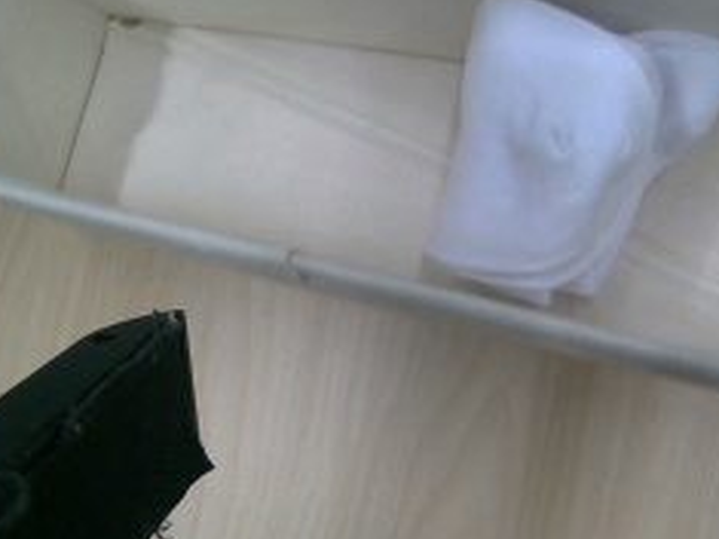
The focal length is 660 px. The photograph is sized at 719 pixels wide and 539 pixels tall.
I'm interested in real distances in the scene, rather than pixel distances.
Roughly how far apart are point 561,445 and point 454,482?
46 mm

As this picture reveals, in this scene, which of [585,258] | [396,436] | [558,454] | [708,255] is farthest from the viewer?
[396,436]

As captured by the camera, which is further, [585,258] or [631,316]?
[631,316]

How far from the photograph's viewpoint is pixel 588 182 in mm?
188

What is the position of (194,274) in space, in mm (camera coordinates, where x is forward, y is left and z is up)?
(319, 74, -3)

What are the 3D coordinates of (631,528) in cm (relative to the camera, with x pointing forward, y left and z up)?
(23.4, -10.2, -9.8)

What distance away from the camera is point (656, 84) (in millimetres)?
192

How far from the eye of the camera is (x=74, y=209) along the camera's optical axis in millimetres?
212

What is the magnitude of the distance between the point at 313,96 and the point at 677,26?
0.500ft

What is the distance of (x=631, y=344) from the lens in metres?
0.153

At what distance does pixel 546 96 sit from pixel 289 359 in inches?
6.40

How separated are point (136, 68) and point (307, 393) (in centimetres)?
17.1

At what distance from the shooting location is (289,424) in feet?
0.954

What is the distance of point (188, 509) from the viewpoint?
30.2 cm

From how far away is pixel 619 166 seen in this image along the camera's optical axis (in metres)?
0.189

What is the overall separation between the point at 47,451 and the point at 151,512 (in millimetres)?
21

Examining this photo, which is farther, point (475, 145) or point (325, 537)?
point (325, 537)

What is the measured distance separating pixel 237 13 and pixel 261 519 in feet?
0.703

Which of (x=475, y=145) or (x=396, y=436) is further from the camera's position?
(x=396, y=436)

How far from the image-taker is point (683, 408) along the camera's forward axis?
0.764ft

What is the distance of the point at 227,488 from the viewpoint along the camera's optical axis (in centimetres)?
29.7

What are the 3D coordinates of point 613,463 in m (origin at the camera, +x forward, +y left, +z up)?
(0.239, -0.097, -0.074)

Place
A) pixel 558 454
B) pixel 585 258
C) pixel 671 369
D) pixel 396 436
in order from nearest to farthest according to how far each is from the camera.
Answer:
pixel 671 369, pixel 585 258, pixel 558 454, pixel 396 436
